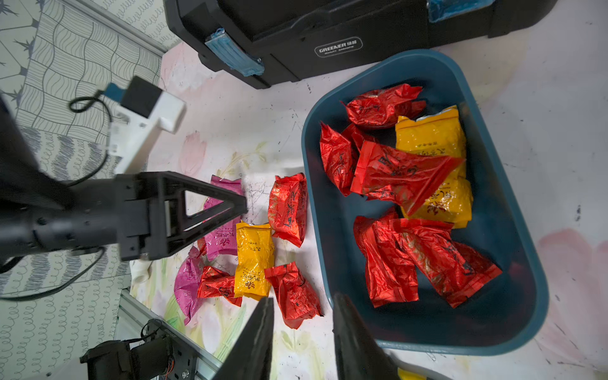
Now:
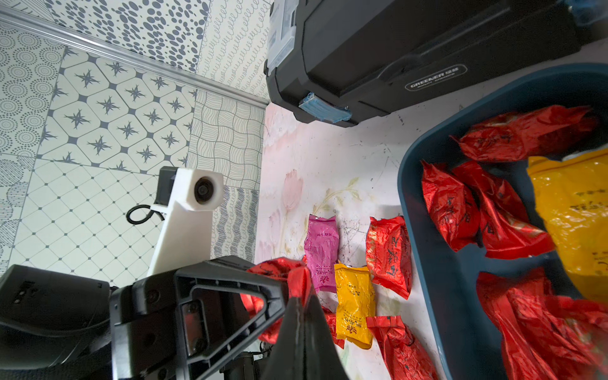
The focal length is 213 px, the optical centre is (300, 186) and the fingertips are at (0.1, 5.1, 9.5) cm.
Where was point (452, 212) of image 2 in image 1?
[343, 164]
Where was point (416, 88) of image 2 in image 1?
[323, 55]
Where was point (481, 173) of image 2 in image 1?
[360, 135]
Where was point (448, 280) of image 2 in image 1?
[334, 223]
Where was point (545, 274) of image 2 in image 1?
[395, 210]
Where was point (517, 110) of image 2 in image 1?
[385, 87]
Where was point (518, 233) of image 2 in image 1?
[383, 179]
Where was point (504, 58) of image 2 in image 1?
[384, 43]
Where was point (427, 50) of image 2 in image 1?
[334, 8]
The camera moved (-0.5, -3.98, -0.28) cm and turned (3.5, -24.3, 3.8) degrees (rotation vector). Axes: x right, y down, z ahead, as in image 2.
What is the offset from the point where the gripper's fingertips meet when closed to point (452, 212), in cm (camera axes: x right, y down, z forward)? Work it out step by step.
Match in image 1: (343, 164)
Lens distortion: small, but non-square pixels can throw off triangulation
Depth by eye ≈ 20.3 cm
Right of the camera ≈ 14.5 cm
Down from the camera ≈ 2.3 cm
Offset = (right, down, depth) − fingertips = (14.5, 2.3, 20.3) − (0.1, 5.1, 9.5) = (14.4, -2.8, 10.8) cm
Is that point where the fingertips would close? no
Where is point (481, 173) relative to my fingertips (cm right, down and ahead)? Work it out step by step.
Match in image 1: (360, 135)
Lens distortion: small, but non-square pixels can throw off triangulation
Depth by eye ≈ 19.6 cm
Right of the camera = (x − centre x) × depth ÷ focal length = (481 − 300) × 19.6 ÷ 213 = 16.7 cm
Down from the camera = (y − centre y) × depth ÷ focal length = (173 − 186) × 19.6 ÷ 213 = -1.2 cm
Offset = (right, down, depth) − fingertips = (16.7, -1.2, 19.6) − (0.1, 5.1, 9.5) = (16.6, -6.3, 10.1) cm
Is that point where the fingertips would close? no
